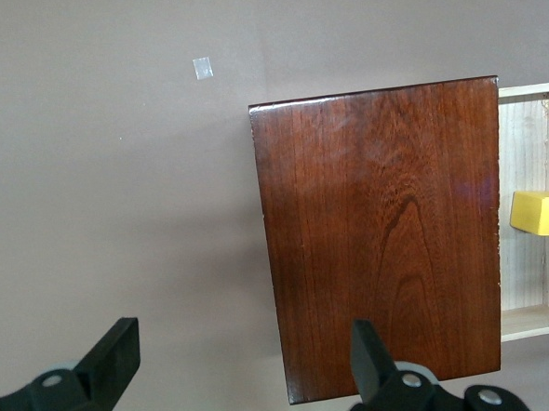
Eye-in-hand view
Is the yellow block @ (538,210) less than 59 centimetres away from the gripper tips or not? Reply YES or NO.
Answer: YES
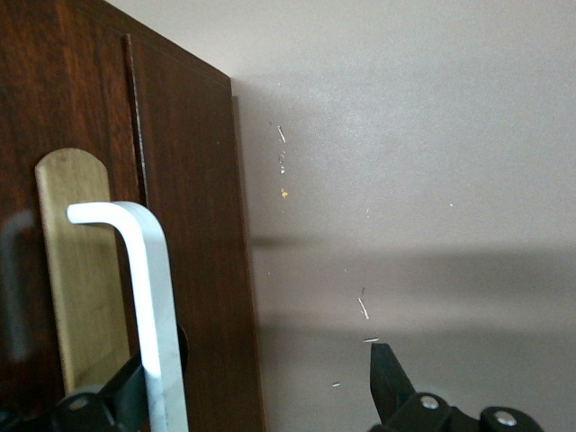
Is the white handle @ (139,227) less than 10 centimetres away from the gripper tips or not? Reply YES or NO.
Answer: YES
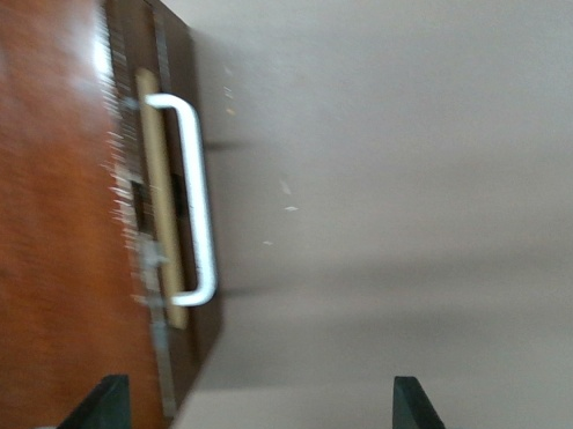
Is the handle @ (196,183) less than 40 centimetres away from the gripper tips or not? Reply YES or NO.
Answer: YES
